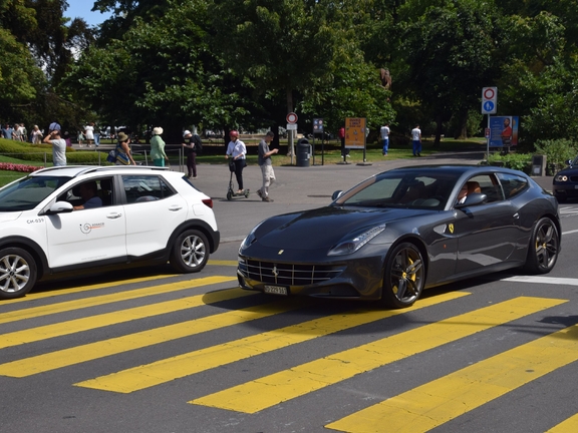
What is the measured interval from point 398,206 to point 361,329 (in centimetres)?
215

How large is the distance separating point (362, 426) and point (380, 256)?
11.0 ft

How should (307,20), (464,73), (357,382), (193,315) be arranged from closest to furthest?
1. (357,382)
2. (193,315)
3. (307,20)
4. (464,73)

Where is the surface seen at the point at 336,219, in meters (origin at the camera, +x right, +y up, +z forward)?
(0.52, -0.03, 8.99)

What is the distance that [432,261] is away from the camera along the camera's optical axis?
893cm

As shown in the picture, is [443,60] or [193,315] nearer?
[193,315]

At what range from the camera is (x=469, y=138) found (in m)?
74.7

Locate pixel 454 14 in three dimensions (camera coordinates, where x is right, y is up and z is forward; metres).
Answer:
(10.79, 13.22, 54.36)

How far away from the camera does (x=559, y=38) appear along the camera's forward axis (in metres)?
49.5

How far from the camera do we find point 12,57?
56.7 metres

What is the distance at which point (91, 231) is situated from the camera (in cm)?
1072

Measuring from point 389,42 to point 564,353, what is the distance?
192ft

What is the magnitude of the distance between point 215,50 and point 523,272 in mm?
34920

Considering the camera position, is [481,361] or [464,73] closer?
[481,361]

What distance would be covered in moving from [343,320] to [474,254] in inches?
86.0

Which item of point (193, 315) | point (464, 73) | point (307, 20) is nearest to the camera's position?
point (193, 315)

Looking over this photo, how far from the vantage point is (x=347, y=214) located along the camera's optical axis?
912 centimetres

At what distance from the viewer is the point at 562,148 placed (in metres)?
33.7

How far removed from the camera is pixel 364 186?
1023 cm

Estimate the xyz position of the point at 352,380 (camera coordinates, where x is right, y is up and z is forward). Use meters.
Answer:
(0.47, -1.20, 6.10)

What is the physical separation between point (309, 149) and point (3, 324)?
30084mm

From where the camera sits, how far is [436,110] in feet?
192

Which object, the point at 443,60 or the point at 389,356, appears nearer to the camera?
the point at 389,356
